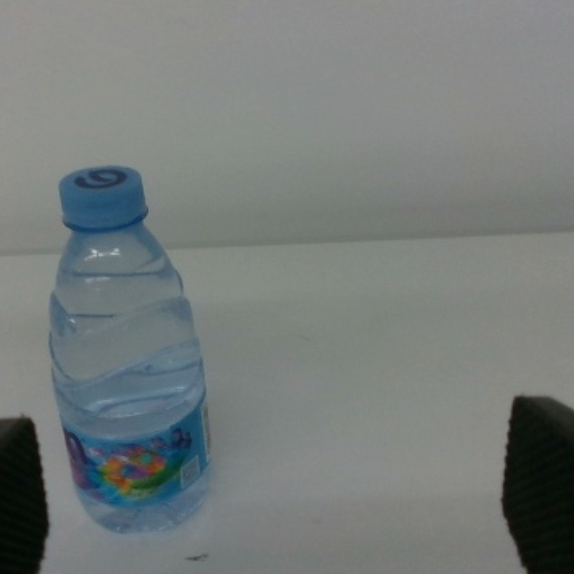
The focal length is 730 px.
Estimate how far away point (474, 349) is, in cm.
45.1
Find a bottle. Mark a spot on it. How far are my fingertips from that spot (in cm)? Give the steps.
Where the fingertips would meet: at (282, 484), depth ≈ 11.9 cm
Bottle: at (124, 357), depth ≈ 28.9 cm
Forward = object depth − fingertip depth = 28.9 − 11.9 = 17.0 cm
Right of the fingertips ≈ -5.2 cm
Down from the fingertips ≈ -0.4 cm
Distance = √(forward² + right² + down²) = √(17.0² + (-5.2)² + (-0.4)²) = 17.8 cm
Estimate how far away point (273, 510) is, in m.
0.341
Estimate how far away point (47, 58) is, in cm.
57.5
